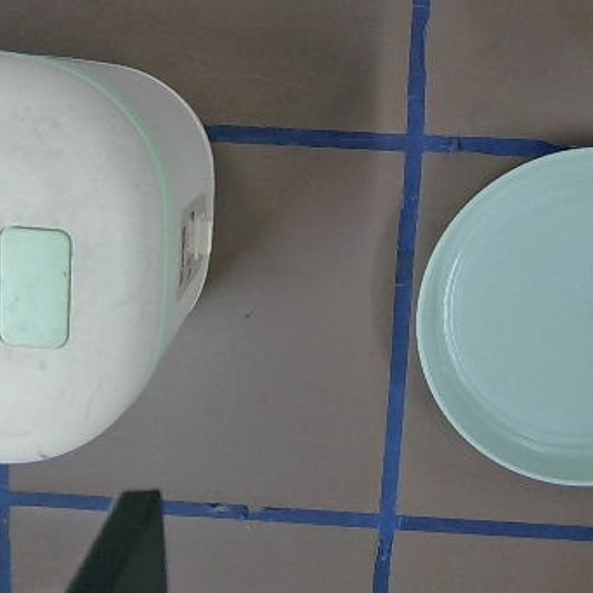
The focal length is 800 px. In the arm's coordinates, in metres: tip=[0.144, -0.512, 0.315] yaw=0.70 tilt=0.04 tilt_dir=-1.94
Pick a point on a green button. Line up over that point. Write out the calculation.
Green button: pixel (33, 264)
Where the gripper would land: (386, 248)
Offset right in the picture ≈ -0.130 m
Offset up in the picture ≈ 0.026 m
Picture right, in the arm's axes = (cos(yaw), sin(yaw)) = (cos(0.70), sin(0.70)) = (0.765, 0.644)
Picture up, in the arm's axes = (-sin(yaw), cos(yaw)) = (-0.644, 0.765)
Move = offset right · picture right + offset up · picture up = -0.130 · (0.765, 0.644) + 0.026 · (-0.644, 0.765) = (-0.116, -0.064) m
New position = tip + move = (0.144, -0.512) + (-0.116, -0.064) = (0.028, -0.576) m
Distance to move = √((-0.116)² + (-0.064)²) = 0.132 m
Lined up before the move (within 0.02 m)? 0.132 ≥ 0.02, so no
